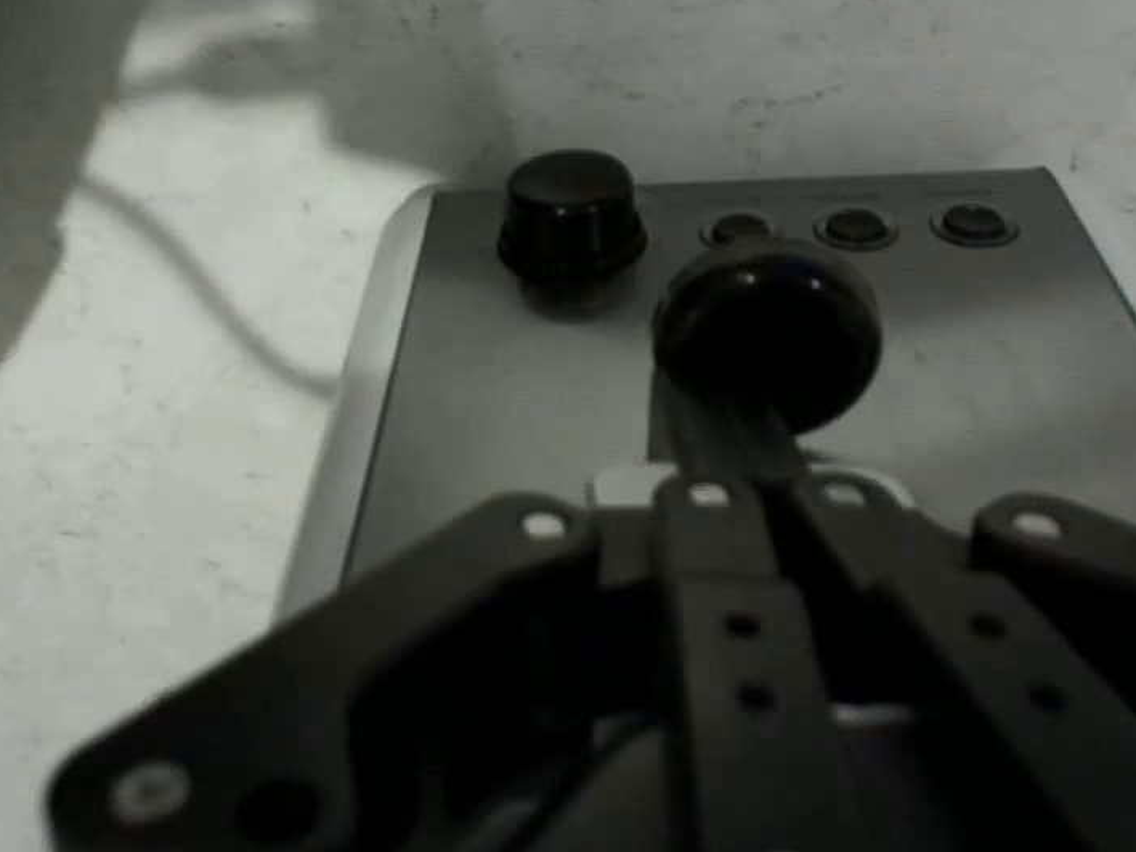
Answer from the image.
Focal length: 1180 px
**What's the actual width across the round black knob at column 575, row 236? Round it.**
3 cm.

